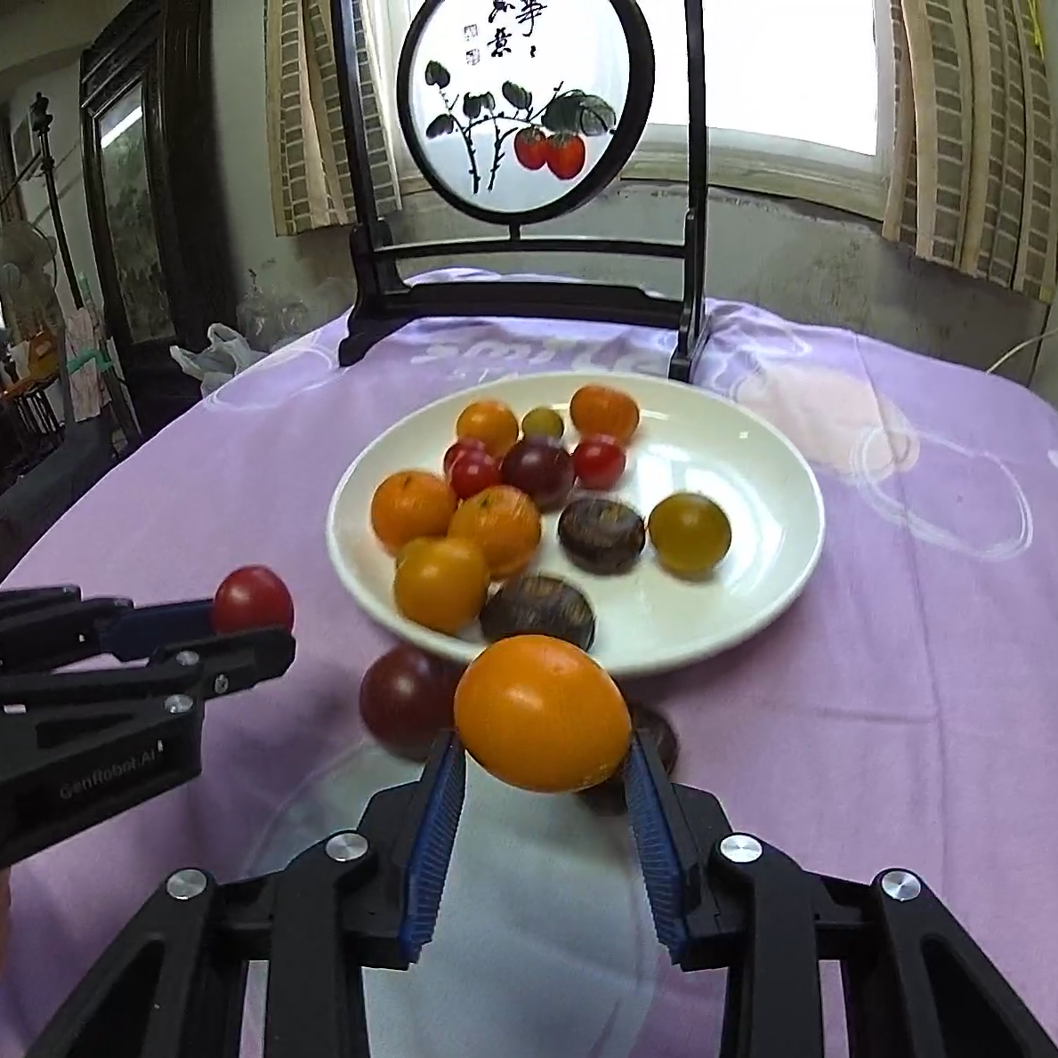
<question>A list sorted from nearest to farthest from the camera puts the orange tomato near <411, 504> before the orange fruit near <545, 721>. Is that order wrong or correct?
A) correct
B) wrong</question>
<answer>B) wrong</answer>
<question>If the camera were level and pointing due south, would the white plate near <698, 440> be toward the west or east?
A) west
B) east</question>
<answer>A) west</answer>
